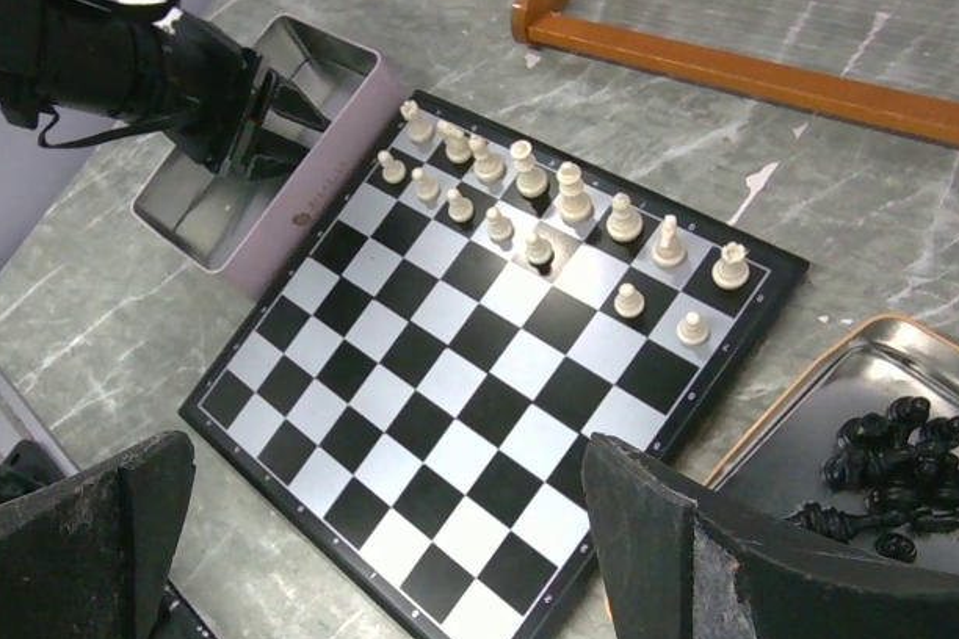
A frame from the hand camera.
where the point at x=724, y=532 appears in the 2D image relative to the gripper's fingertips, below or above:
Below.
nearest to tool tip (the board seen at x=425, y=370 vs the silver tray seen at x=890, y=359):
The board.
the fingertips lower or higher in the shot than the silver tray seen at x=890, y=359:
Lower.
